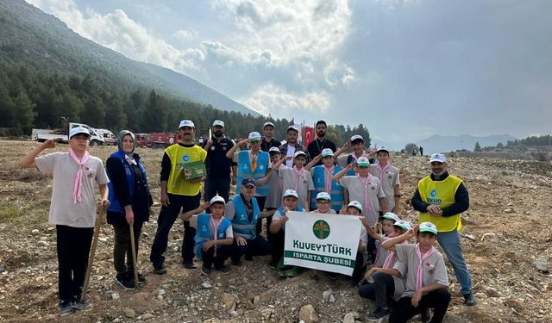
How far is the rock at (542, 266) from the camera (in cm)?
830.9
